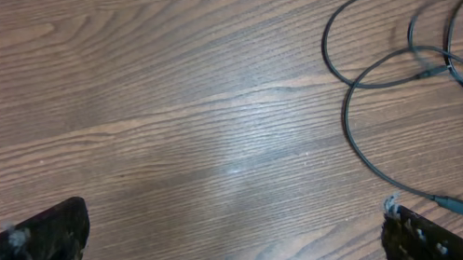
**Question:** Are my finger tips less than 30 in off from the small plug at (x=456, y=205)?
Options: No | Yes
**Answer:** Yes

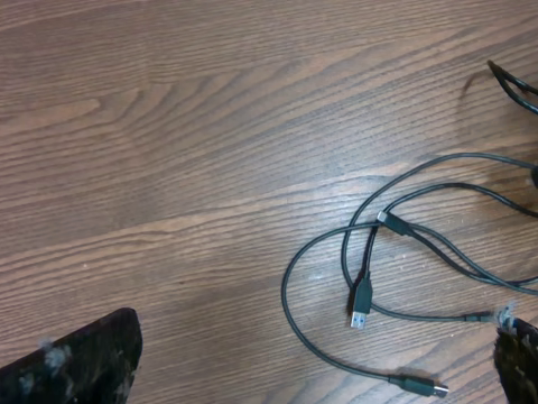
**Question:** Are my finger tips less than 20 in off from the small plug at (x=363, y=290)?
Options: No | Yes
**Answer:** Yes

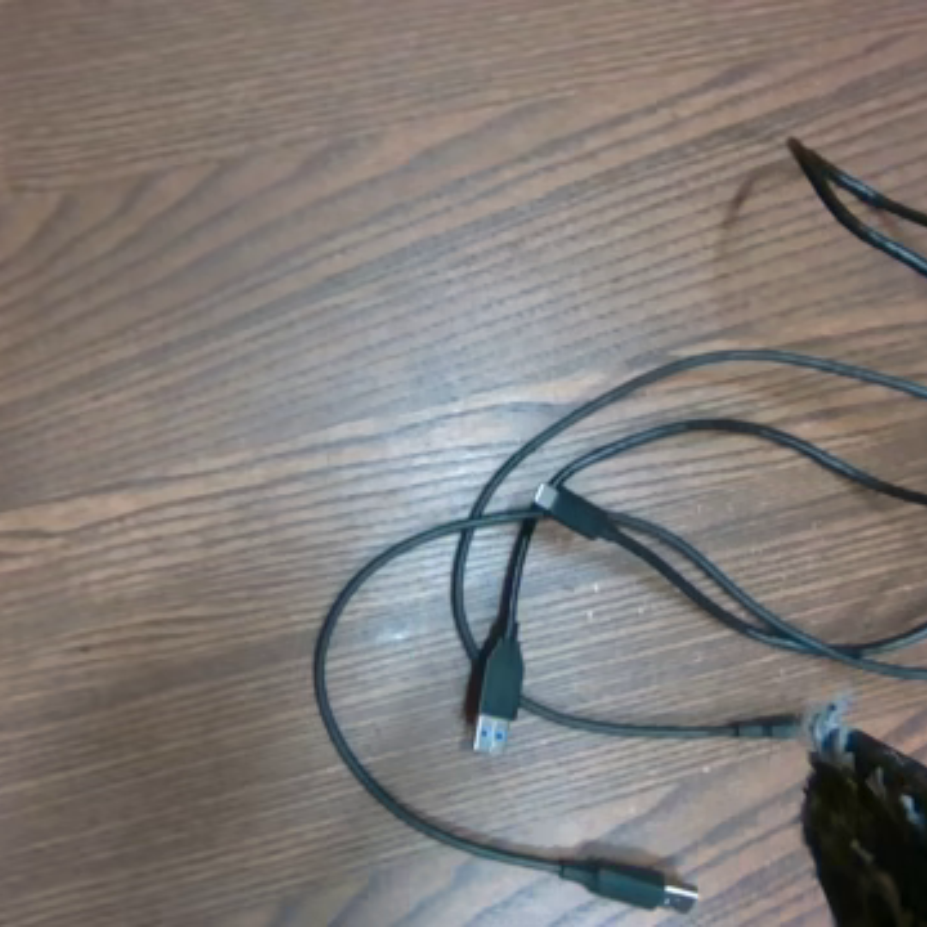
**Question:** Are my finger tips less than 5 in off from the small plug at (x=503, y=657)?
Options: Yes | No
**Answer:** No

